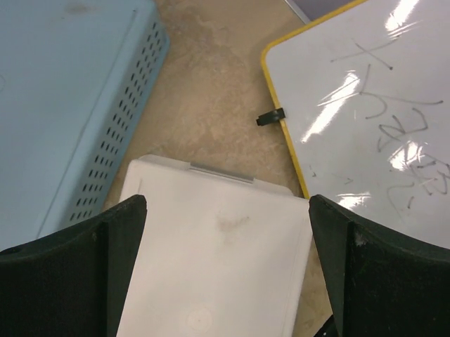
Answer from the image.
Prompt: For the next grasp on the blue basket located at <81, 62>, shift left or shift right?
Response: left

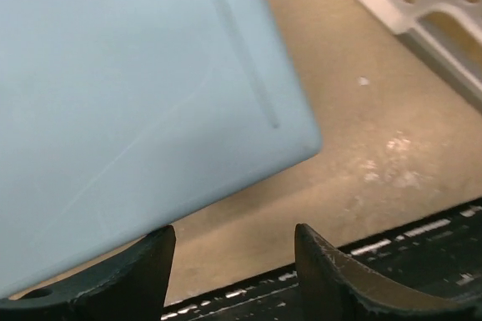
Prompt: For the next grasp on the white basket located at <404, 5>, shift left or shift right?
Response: right

